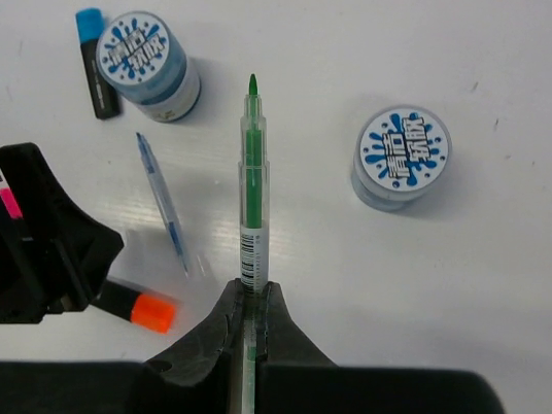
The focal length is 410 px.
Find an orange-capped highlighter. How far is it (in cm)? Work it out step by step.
Position in the image: (152, 312)
Edge pixels: (129, 320), (139, 292)
Size in pixels = sqrt((139 - 129)**2 + (320 - 292)**2) = 30 px
Actual size ~ 2.5 cm
Distance = focal length * actual size / size in pixels = 410 * 2.5 / 30 = 34.2 cm
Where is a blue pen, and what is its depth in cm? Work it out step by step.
Position in the image: (152, 170)
Edge pixels: (139, 133), (188, 267)
Size in pixels = sqrt((188 - 139)**2 + (267 - 133)**2) = 143 px
Actual size ~ 13.3 cm
Distance = focal length * actual size / size in pixels = 410 * 13.3 / 143 = 38.1 cm
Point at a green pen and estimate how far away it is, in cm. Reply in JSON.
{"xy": [253, 168], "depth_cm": 12.5}
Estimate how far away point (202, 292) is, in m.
0.36
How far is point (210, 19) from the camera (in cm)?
37.8
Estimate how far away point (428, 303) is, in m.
0.33
